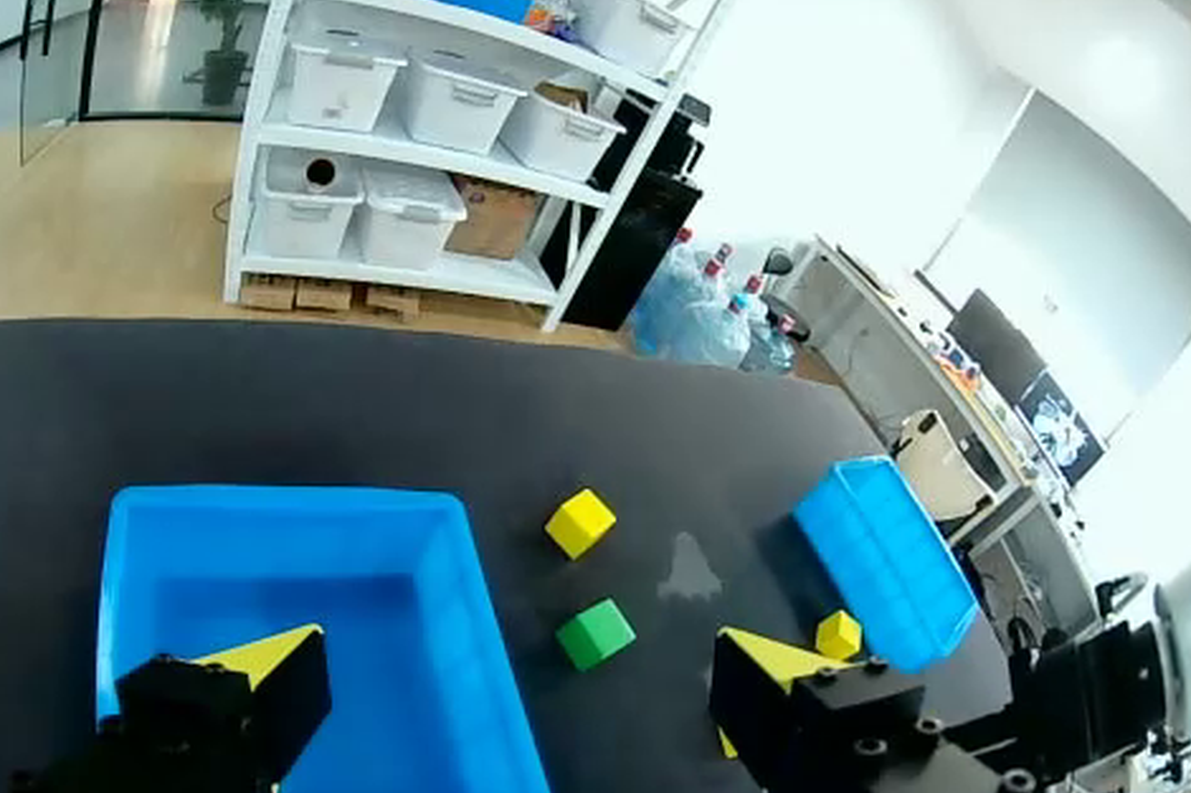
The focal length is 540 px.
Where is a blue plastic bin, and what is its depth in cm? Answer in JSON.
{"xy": [880, 545], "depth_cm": 40.5}
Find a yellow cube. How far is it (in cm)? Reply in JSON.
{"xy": [581, 520], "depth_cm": 34.8}
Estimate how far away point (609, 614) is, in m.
0.30
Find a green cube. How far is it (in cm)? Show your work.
Pixel: (599, 632)
Edge pixels: (566, 653), (622, 618)
Apparent size = √((622 - 566)² + (653 - 618)²) = 66 px
Real size ≈ 3.9 cm
Distance = focal length · real size / apparent size = 540 · 3.9 / 66 = 31.9 cm
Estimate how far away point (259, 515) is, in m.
0.22
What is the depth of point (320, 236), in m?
1.35
